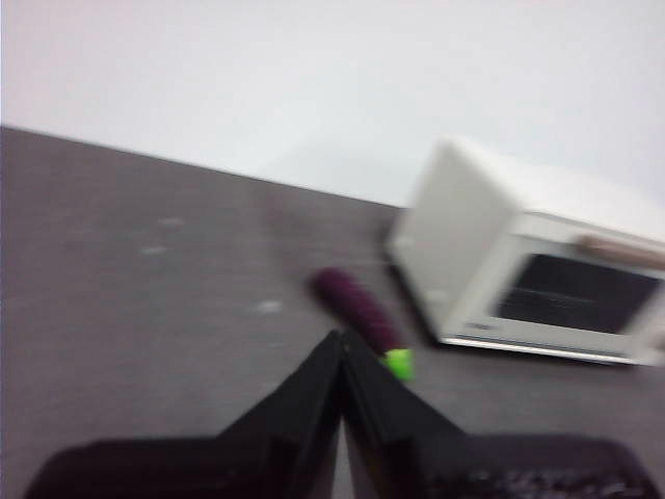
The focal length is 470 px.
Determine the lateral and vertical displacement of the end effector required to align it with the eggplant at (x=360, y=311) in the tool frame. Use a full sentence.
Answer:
It's 0.8in to the right and 6.7in down in the gripper's frame.
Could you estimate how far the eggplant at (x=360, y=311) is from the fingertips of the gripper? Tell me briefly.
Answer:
It's 15.3in.
